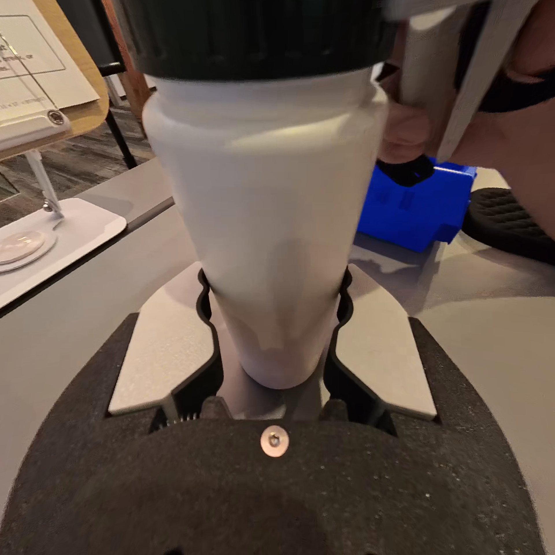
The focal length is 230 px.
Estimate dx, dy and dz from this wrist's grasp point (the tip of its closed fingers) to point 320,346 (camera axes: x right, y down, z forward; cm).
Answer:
(2.8, 5.2, 0.4)

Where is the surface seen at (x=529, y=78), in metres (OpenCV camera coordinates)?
(0.082, -0.065, 0.076)

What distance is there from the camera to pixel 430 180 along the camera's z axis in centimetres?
22.1

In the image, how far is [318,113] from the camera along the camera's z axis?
0.050 meters

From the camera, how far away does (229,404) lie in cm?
18.2

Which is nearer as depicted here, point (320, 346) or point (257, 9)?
point (257, 9)

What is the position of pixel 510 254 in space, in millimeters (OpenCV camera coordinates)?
(276, -27, 276)

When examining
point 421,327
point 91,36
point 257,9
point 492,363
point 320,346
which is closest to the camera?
point 257,9

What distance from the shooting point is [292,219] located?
0.065m

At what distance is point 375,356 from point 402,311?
0.029m

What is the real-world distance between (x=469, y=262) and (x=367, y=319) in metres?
0.264

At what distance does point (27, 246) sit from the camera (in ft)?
0.976

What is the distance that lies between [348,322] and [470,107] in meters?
0.078

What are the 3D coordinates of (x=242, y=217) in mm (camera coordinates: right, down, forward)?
(-10, -17, 65)

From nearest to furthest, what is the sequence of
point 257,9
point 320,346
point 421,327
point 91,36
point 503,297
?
point 257,9
point 421,327
point 320,346
point 503,297
point 91,36

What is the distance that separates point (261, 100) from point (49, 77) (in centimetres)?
32.0

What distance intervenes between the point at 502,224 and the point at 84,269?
510 millimetres

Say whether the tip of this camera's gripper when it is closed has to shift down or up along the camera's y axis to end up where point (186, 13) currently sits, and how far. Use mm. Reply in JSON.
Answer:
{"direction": "up", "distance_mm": 37}

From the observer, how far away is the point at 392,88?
0.390 feet

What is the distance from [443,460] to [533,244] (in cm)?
33.8

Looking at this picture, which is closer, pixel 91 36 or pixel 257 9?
pixel 257 9

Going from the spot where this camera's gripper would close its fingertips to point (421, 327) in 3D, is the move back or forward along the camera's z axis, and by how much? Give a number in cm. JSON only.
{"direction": "back", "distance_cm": 6.0}

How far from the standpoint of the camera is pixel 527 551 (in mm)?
40

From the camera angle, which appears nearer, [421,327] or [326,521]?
[326,521]

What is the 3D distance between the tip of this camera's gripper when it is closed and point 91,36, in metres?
0.925

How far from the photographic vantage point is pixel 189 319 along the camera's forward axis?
85mm

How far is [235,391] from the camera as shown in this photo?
0.615 feet
